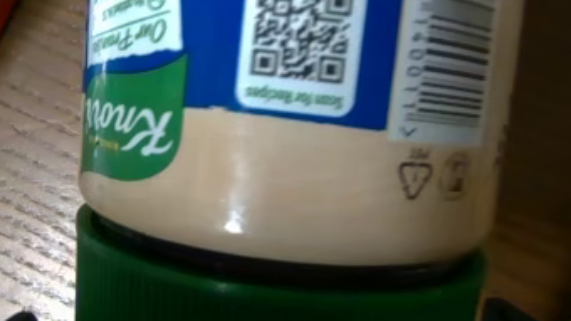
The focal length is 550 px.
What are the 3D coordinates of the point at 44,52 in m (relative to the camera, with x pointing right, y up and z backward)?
(-0.056, 0.025, -0.123)

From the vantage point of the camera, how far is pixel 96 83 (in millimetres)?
70

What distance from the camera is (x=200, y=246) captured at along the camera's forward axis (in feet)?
0.21

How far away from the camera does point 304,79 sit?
0.06 meters

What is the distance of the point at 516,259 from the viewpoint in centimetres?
12.9

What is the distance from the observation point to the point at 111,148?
0.223 feet

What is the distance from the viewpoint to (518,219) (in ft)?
0.42

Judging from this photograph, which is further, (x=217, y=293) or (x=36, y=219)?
(x=36, y=219)

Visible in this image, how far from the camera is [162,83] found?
0.06 m

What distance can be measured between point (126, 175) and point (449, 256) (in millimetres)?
41

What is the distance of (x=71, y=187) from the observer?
0.13 m

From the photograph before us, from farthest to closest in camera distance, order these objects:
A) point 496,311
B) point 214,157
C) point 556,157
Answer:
1. point 556,157
2. point 496,311
3. point 214,157

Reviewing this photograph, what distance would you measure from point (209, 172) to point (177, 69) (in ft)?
0.04

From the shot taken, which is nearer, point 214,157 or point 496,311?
point 214,157

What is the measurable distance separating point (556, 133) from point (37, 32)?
4.75 inches

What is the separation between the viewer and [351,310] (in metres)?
0.06

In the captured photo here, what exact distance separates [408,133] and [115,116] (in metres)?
0.04

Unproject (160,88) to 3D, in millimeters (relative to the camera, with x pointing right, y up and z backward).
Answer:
(-15, 8, -62)

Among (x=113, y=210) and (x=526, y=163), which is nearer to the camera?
(x=113, y=210)

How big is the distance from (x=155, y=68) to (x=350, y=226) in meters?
0.03

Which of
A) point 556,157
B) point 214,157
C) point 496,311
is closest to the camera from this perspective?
point 214,157

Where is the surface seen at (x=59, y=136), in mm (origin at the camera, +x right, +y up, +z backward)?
(-54, 6, -126)
